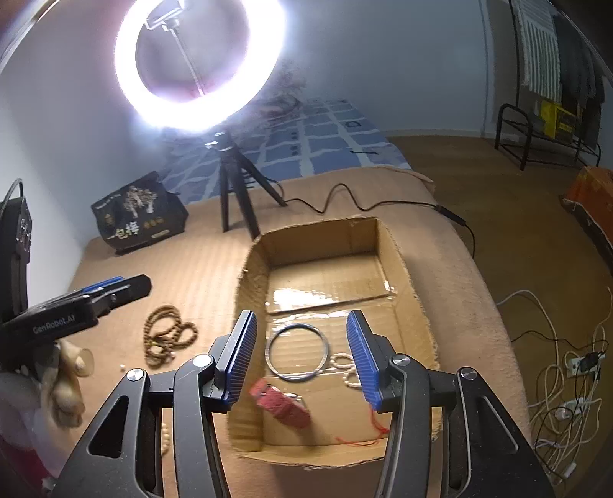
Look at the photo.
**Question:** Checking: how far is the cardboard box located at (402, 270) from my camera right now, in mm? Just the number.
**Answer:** 229

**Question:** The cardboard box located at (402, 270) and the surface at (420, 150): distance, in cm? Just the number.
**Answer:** 135.1

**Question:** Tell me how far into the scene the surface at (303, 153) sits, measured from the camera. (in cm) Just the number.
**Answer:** 65.8

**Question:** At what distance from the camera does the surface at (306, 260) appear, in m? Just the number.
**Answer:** 0.332

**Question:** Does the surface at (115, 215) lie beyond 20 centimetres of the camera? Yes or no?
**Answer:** Yes.

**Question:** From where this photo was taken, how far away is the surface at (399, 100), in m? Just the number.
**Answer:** 1.224

